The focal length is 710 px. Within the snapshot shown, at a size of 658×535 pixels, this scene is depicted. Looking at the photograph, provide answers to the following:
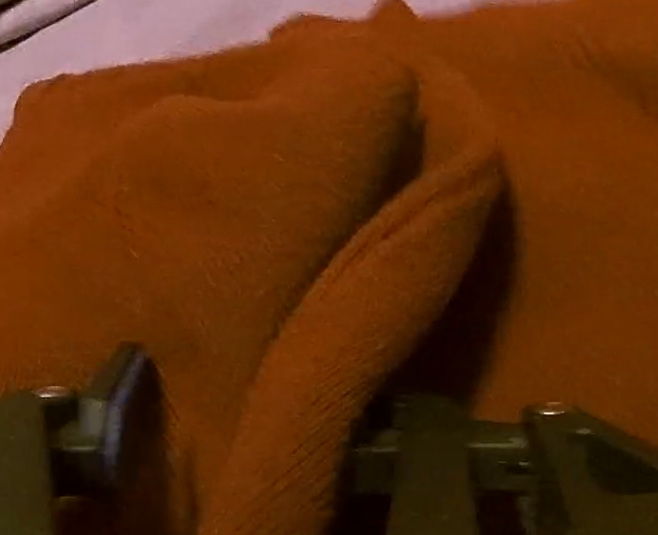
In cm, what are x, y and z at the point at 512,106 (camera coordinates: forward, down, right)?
(17.6, -4.0, 4.8)

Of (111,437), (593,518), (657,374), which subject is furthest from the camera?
(657,374)

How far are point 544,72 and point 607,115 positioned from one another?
0.023 meters

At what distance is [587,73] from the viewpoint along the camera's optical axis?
168mm

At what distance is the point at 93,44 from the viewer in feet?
1.192

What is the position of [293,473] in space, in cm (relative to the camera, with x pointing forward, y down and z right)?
(9.9, 2.9, -0.4)

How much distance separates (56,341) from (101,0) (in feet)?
1.037

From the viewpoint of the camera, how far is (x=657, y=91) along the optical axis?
0.157 metres

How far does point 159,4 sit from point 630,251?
30.0cm

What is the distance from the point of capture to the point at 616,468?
8.2 centimetres

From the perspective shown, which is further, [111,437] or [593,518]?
[111,437]

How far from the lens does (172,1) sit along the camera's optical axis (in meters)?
0.354

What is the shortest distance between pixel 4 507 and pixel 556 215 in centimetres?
12.6

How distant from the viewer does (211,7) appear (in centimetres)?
33.3

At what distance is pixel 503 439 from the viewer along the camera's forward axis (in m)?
0.093

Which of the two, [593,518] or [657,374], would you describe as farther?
[657,374]

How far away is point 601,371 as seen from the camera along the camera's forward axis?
0.130m

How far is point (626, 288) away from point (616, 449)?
0.205ft

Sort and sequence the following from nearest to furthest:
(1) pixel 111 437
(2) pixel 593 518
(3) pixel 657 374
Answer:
(2) pixel 593 518, (1) pixel 111 437, (3) pixel 657 374

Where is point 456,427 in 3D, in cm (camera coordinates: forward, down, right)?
(9.2, 2.1, 1.7)

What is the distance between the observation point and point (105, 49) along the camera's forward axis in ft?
1.152

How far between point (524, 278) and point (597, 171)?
3.1 centimetres
